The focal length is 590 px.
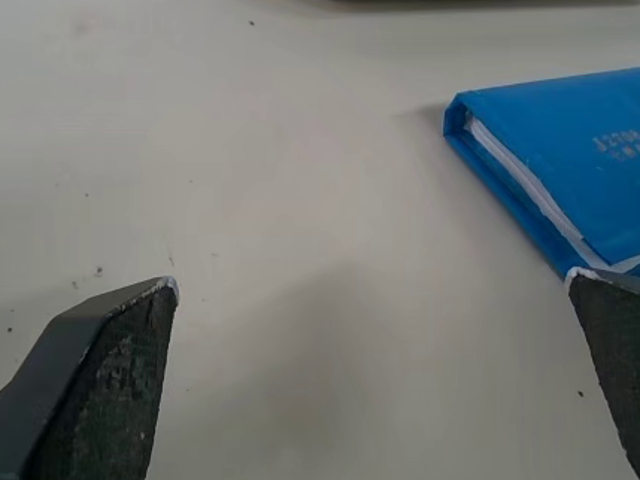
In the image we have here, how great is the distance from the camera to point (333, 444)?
0.437ft

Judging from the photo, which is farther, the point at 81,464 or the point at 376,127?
the point at 376,127

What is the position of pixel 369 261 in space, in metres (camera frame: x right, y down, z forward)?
(0.015, 0.006, 0.175)

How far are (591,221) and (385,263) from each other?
0.219ft

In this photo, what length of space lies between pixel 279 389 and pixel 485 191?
118 mm

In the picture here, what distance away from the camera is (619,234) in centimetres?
18.2

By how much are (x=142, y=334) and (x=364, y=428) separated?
0.071m

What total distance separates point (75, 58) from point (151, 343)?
144mm

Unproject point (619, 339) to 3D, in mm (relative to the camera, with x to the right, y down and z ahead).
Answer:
(45, 15, 88)

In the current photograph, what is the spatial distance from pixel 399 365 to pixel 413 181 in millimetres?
79

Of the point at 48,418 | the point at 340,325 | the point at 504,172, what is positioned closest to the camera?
the point at 48,418

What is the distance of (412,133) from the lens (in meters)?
0.225

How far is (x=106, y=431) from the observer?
7.0 cm

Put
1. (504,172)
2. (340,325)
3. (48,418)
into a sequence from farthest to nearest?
(504,172) → (340,325) → (48,418)

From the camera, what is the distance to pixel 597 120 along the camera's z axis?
0.222m

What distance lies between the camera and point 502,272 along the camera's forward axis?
0.193 meters

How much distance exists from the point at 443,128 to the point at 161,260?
12.0 centimetres

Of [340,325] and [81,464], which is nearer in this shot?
[81,464]

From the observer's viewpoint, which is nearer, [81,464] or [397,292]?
[81,464]

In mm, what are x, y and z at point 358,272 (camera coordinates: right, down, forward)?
(11, 9, 170)

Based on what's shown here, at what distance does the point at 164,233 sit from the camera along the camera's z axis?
0.521ft

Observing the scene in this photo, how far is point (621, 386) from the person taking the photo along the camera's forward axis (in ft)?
0.289

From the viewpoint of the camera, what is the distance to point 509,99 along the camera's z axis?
21.5 cm
